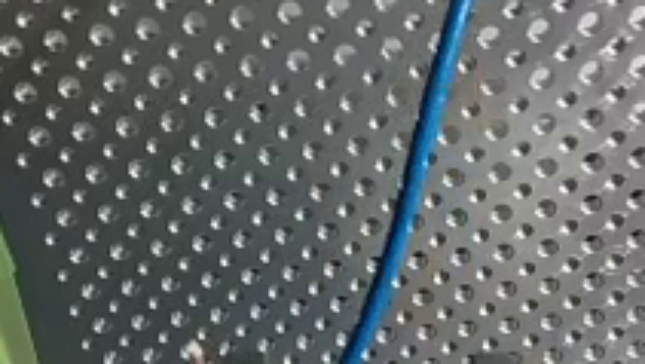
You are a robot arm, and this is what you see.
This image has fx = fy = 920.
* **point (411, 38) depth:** 38.7 cm
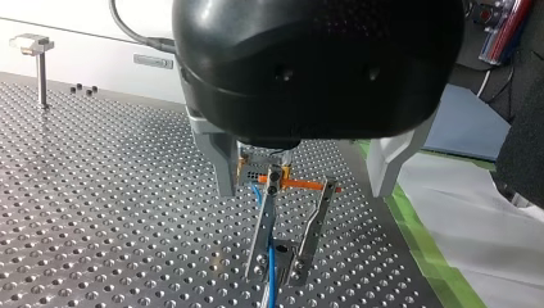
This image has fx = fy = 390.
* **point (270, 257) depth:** 19.2 cm
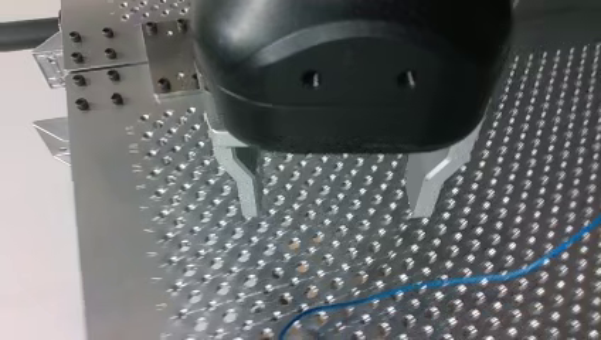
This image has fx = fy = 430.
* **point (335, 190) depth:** 36.3 cm
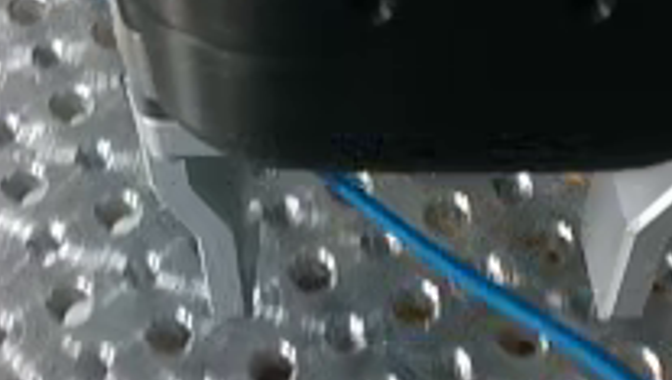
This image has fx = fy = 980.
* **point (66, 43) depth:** 21.1 cm
